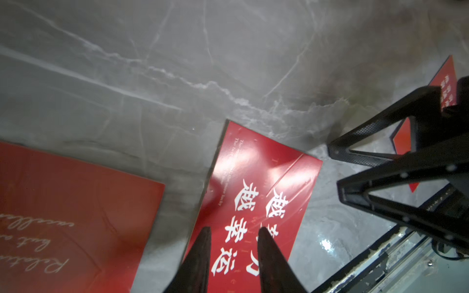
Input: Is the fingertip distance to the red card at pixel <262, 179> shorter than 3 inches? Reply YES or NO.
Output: YES
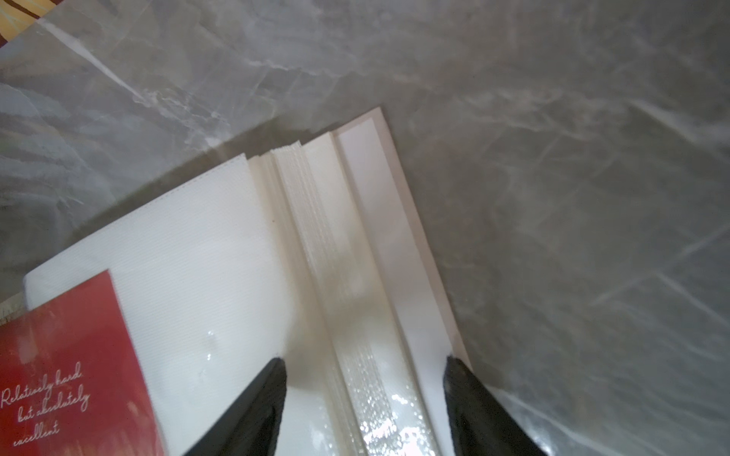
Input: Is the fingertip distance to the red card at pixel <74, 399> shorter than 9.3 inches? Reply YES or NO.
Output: YES
